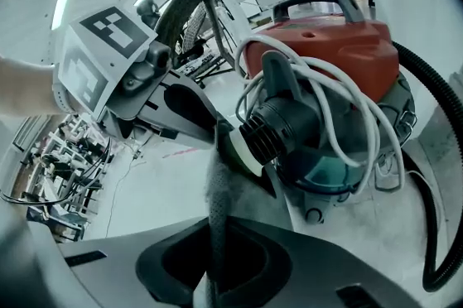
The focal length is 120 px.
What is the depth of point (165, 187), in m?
0.794
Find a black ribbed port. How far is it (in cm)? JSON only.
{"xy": [265, 145], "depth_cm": 11.1}
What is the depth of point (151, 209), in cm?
76.6
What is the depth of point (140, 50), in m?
0.078
